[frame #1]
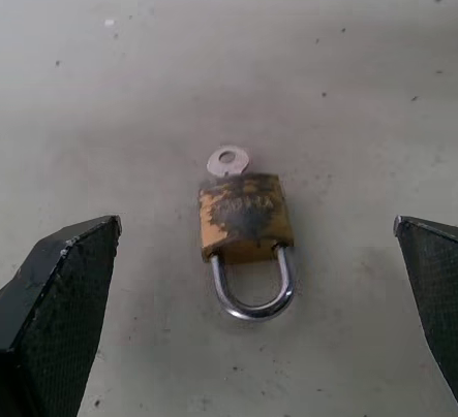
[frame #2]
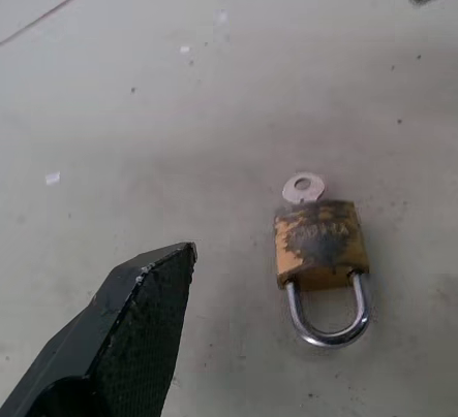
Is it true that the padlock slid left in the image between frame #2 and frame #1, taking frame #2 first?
Yes.
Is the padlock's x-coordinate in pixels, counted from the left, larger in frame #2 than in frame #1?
Yes.
